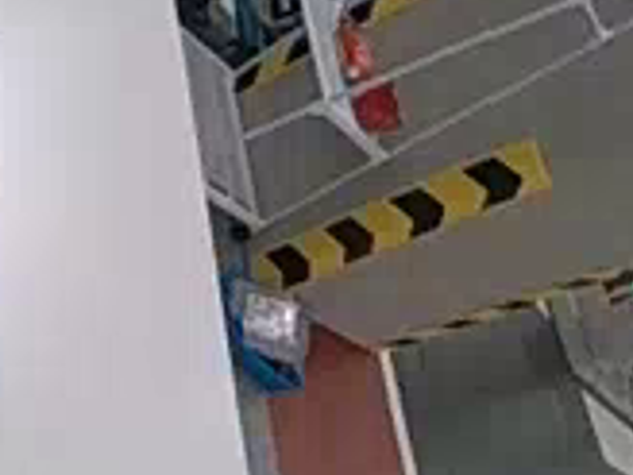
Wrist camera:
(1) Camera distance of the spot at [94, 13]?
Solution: Estimated at 45 cm.
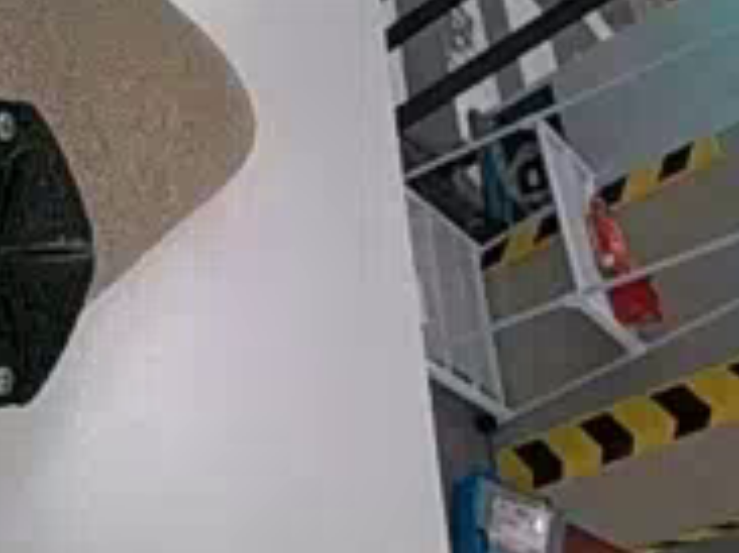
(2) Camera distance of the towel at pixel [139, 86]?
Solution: Estimated at 30 cm.
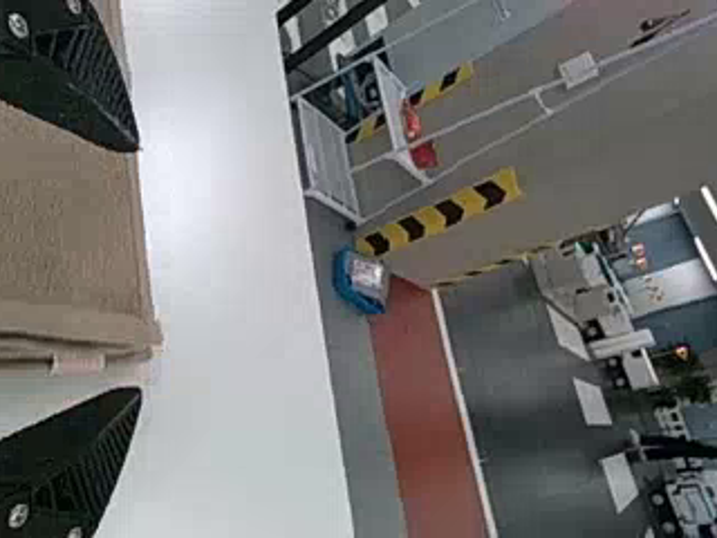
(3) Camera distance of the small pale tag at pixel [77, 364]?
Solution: Estimated at 23 cm.
